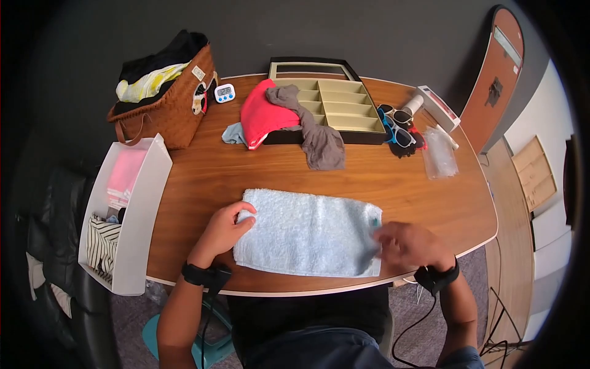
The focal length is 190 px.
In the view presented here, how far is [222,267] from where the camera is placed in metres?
0.31

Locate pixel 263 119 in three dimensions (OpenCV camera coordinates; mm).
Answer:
(-64, -156, 446)

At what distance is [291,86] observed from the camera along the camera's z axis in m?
0.50

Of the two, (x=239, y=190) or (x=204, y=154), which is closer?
(x=239, y=190)

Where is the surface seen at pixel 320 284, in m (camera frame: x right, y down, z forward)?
(0.062, 0.205, 0.340)

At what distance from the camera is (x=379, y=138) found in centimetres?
53.1

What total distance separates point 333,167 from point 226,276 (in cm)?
33.7

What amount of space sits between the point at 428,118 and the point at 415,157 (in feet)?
0.80

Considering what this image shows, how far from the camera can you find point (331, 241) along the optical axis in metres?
0.36

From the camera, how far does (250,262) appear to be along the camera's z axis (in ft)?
1.13

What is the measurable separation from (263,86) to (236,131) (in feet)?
0.56

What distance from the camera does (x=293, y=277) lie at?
34.0 centimetres

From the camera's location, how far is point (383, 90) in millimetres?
564

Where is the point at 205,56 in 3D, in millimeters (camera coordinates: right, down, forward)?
(-268, -404, 463)

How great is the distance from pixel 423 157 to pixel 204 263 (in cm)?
62.5

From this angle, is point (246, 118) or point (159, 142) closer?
point (159, 142)

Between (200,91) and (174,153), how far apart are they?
0.19m

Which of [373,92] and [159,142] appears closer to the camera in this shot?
[159,142]

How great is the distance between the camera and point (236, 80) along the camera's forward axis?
0.60 metres

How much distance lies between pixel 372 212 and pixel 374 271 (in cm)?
12.7

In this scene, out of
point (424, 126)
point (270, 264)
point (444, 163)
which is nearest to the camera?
point (270, 264)

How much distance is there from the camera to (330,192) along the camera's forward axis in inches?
16.58

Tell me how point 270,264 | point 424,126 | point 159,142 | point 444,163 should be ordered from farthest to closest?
1. point 424,126
2. point 444,163
3. point 159,142
4. point 270,264
